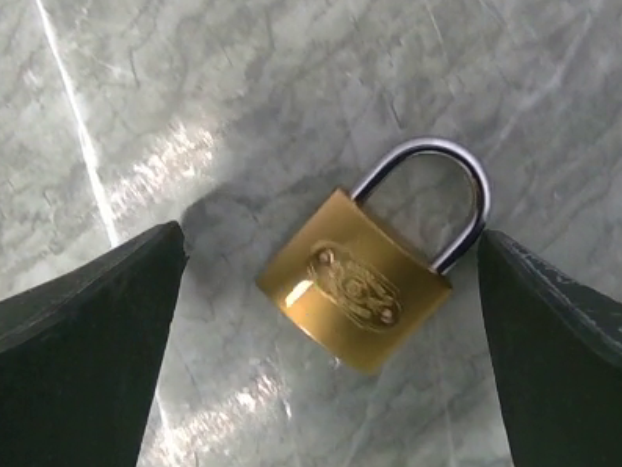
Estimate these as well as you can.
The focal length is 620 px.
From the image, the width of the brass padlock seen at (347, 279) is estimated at 3.6 cm.
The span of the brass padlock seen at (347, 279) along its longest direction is 5.9 cm.
